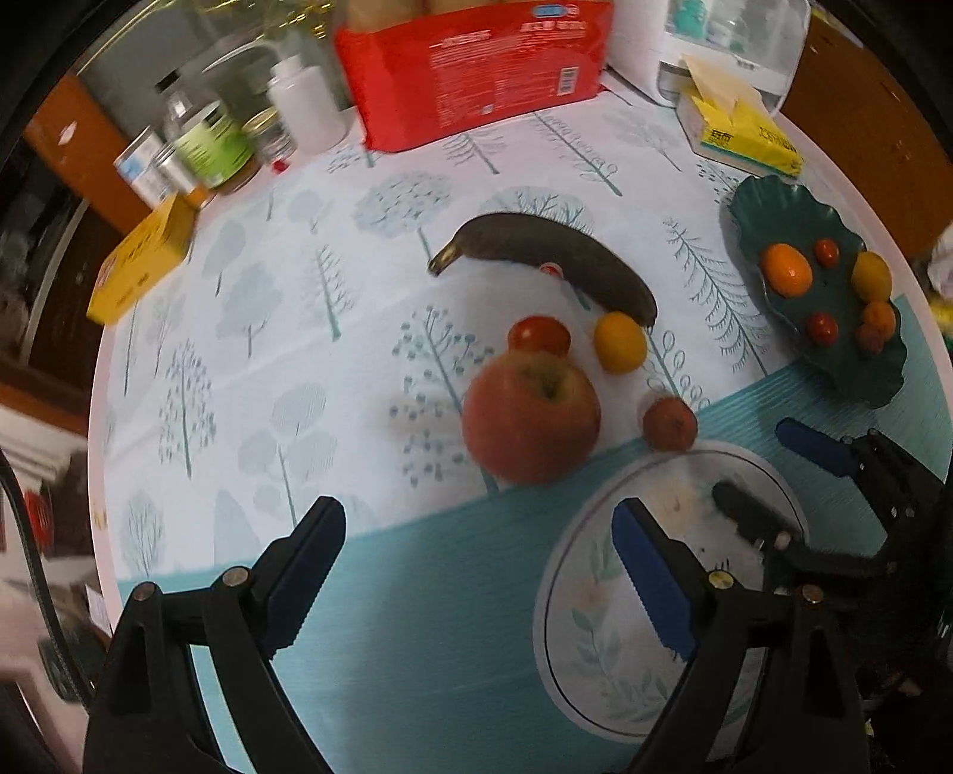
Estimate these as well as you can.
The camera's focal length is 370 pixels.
Operator: where is the printed white circle relative to the camera? answer as x, y, z in centimetres, using x right, y forward, z up.
Robot: (7.4, 16.2, -15.1)
Operator: What is the position of the red apple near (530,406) expressed in the camera frame? Axes: x right, y forward, z up. Answer in centimetres.
Robot: (2.4, 15.2, -0.1)
